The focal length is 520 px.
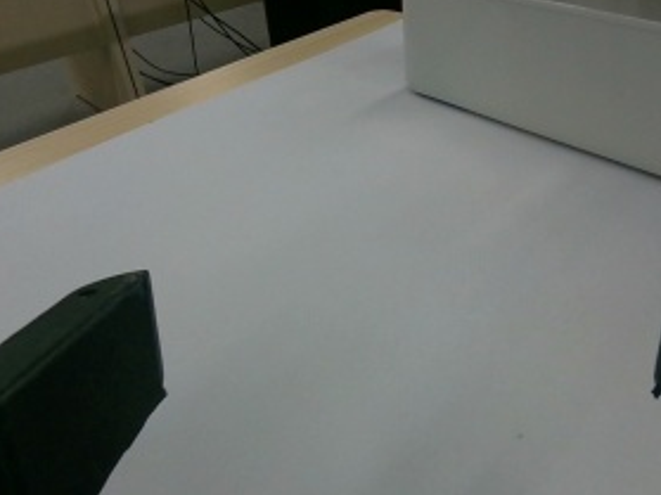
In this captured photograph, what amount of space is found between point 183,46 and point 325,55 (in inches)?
63.95

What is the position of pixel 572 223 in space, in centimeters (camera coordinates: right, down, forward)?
(14.6, -1.4, 30.1)

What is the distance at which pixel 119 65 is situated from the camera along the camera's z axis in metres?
1.641

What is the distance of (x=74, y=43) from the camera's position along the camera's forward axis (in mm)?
1549

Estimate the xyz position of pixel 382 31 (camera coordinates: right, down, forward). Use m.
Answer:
(0.060, -0.244, 0.580)

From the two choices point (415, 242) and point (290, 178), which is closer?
point (415, 242)

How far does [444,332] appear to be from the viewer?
244 millimetres

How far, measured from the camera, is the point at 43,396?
64 millimetres

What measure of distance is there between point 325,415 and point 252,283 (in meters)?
0.090

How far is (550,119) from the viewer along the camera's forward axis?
0.354m

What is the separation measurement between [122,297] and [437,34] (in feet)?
1.204

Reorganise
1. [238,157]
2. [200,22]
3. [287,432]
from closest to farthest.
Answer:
1. [287,432]
2. [238,157]
3. [200,22]

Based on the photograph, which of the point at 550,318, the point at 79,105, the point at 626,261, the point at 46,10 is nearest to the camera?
the point at 550,318

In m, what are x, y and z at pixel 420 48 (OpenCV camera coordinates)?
(0.072, -0.157, 0.403)

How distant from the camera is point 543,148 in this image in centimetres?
36.9

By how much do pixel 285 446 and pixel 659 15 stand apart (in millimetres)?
407

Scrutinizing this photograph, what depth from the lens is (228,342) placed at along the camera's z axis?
24.7 centimetres

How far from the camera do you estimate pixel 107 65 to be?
1678 mm

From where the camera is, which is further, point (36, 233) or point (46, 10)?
point (46, 10)

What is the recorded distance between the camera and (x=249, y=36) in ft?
6.184

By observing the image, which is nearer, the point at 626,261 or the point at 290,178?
the point at 626,261

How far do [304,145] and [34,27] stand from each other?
1.431 meters

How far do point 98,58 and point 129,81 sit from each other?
13.6 centimetres
